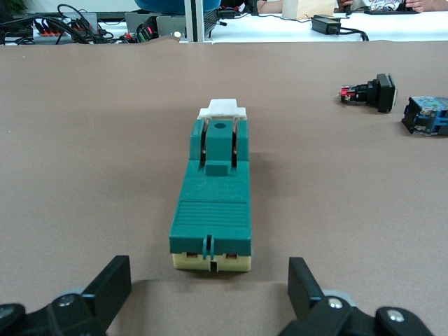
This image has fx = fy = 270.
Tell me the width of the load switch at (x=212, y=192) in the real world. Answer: I'd say 4.2 cm.
